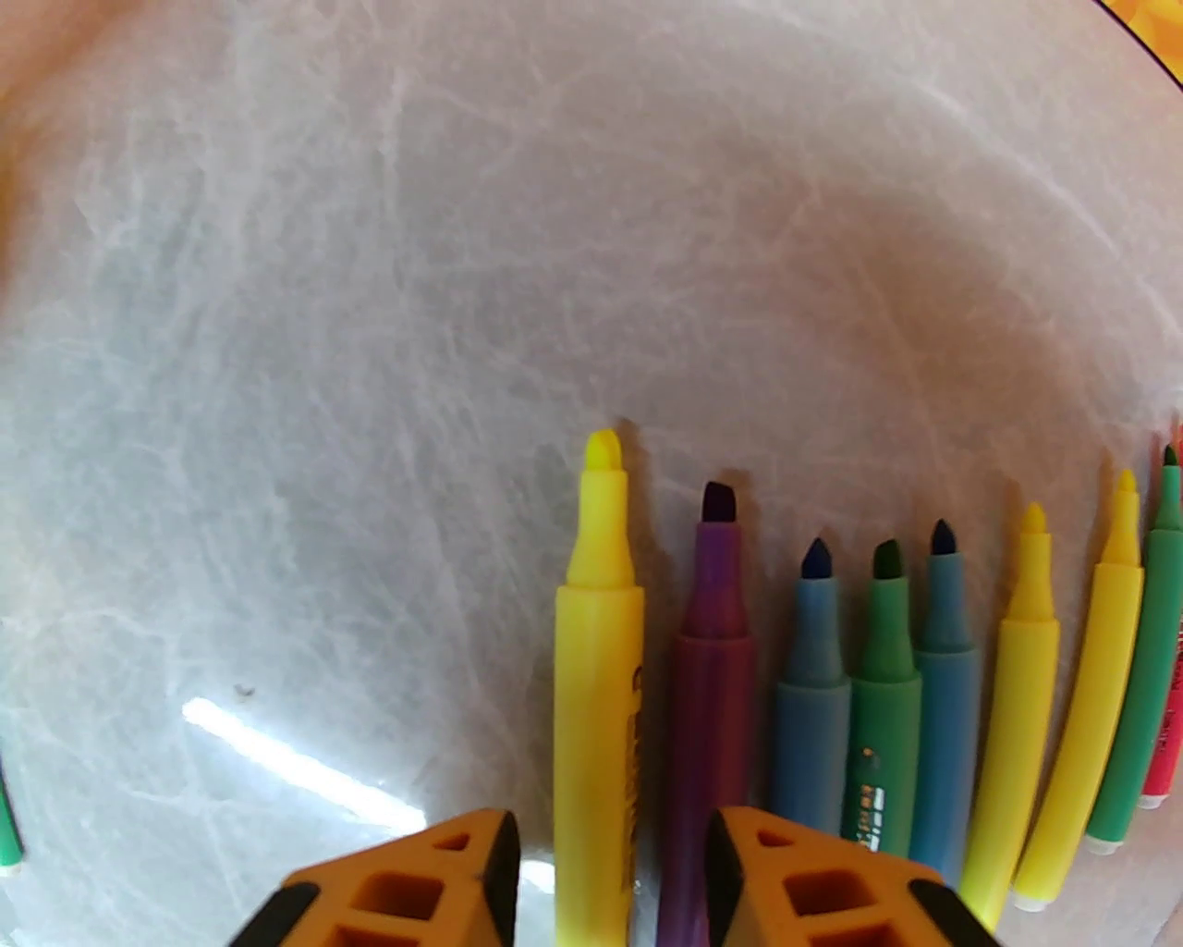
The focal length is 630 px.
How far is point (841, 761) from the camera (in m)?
0.100
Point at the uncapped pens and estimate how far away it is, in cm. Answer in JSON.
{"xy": [888, 693], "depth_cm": 10.1}
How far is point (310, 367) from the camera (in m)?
0.109
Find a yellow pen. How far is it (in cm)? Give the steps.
Pixel: (599, 647)
Edges: (554, 687), (642, 689)
Size in pixels = √((642 - 554)² + (689 - 687)²) = 88 px
Real size ≈ 1.5 cm
Distance = focal length × real size / size in pixels = 630 × 1.5 / 88 = 10.7 cm
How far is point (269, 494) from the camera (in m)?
0.107
